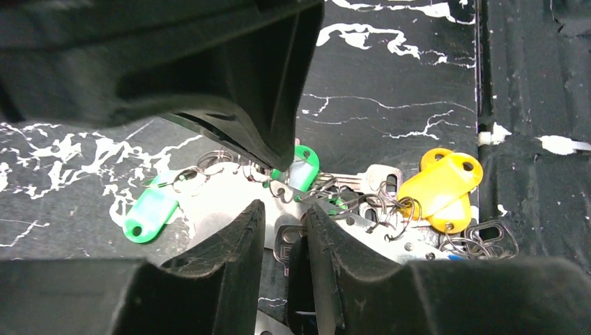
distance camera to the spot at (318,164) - 6.8in.
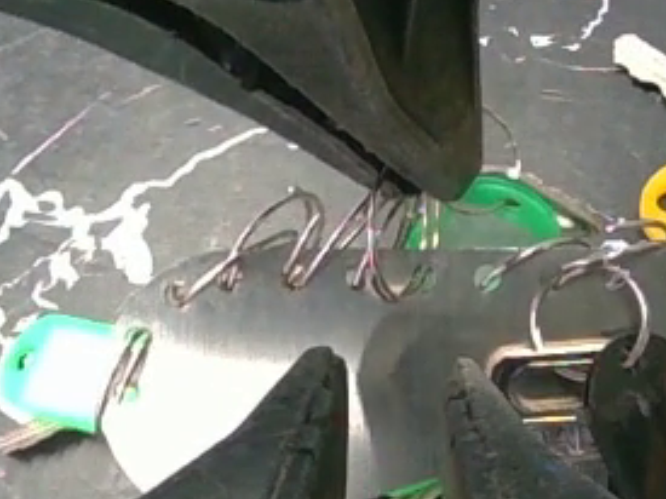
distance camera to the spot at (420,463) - 6.3in.
